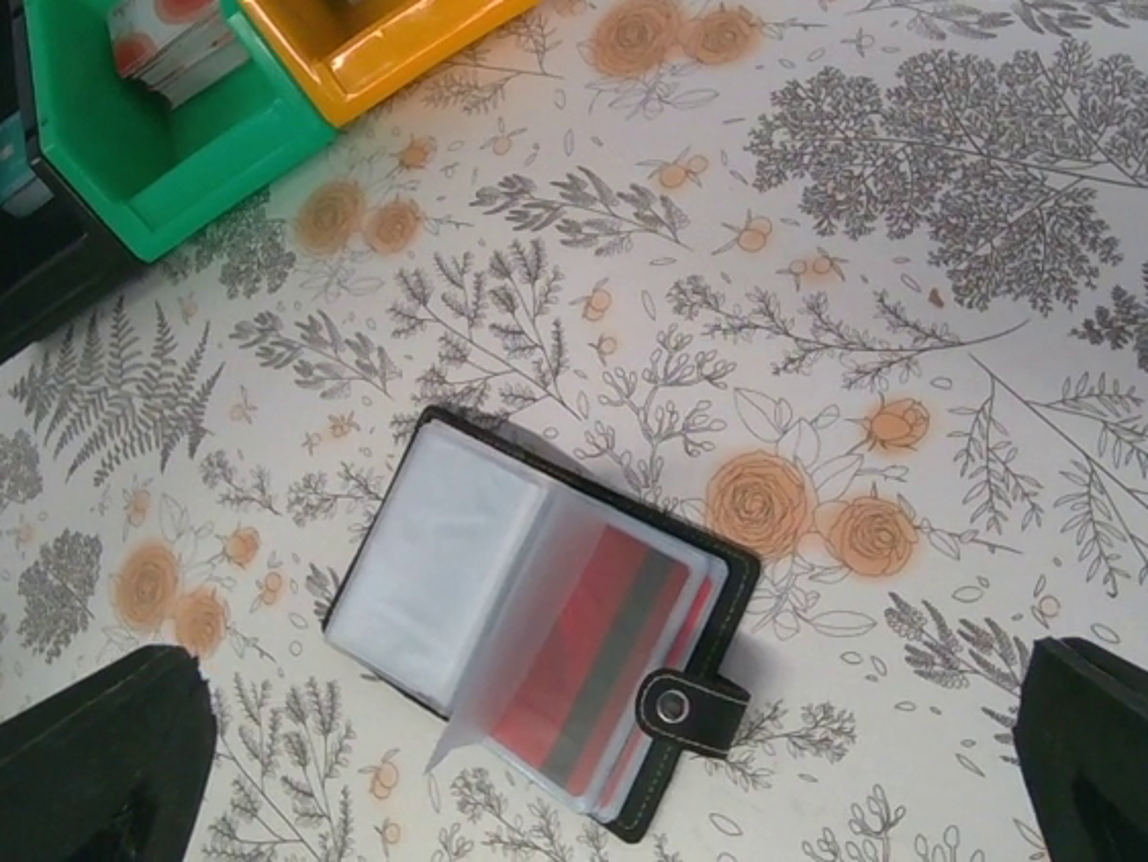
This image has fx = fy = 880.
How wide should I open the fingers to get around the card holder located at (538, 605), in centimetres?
10.1

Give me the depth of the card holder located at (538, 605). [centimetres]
31.7

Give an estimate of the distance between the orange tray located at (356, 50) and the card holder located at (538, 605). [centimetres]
26.0

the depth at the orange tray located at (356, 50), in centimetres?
39.6

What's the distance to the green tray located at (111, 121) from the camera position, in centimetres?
45.1

